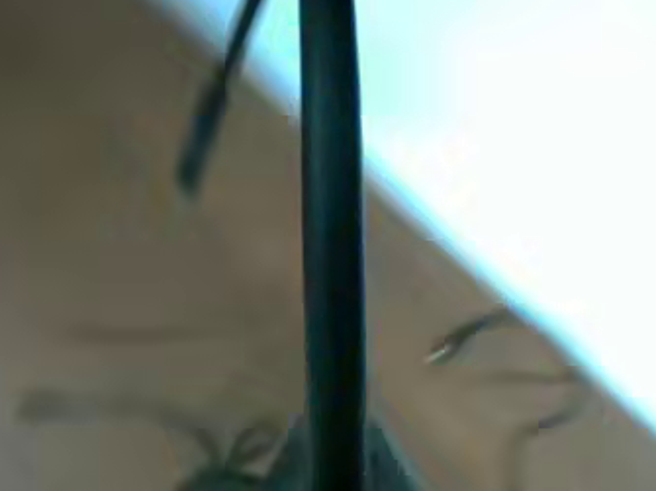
distance from the surface at 306,482 to the surface at 134,118 is roughly 60 cm
The camera sees the surface at 568,32 at a depth of 38 cm.
From the lens, the surface at 570,132 is about 42 cm away.
Comparing how far the surface at 431,468 and the surface at 547,120 are from the camera, the nearer is the surface at 547,120.
From where the picture was taken, the surface at 574,298 is about 52 cm away.
Weighing the surface at 134,118 against the surface at 306,482 for camera distance, the nearer is the surface at 306,482.
From the surface at 568,32 to the surface at 431,468 it is 33 cm.
